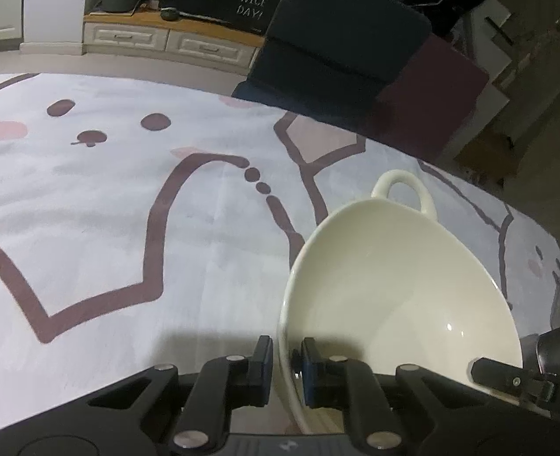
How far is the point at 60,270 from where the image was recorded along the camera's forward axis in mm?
151

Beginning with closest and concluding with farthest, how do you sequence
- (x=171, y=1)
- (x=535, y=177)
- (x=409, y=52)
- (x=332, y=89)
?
(x=409, y=52) → (x=332, y=89) → (x=171, y=1) → (x=535, y=177)

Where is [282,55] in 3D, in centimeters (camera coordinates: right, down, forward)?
(0.4, -48.1, 81.9)

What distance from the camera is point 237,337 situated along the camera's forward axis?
0.168 m

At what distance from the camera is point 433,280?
0.184 metres

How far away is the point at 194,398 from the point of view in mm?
69

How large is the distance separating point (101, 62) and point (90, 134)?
164.1 cm

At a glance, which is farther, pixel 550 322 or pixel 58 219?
pixel 550 322

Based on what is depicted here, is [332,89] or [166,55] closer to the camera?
[332,89]

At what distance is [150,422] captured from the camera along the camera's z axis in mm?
61

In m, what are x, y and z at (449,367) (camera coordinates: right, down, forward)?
(0.105, 0.083, 0.169)

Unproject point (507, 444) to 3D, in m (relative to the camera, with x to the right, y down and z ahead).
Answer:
(0.046, 0.041, 0.042)

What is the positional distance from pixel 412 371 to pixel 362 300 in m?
0.093

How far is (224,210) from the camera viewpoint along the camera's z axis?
212 millimetres

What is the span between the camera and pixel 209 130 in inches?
9.88

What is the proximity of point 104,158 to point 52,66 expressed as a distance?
1734mm

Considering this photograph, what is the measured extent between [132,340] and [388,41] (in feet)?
2.921

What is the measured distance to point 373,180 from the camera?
29.3 centimetres

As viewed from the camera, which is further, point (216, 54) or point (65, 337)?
point (216, 54)

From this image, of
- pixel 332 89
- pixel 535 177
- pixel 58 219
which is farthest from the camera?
pixel 535 177

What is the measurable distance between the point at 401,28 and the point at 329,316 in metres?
0.836

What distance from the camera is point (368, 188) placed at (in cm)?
28.3

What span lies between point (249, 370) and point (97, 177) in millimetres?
166
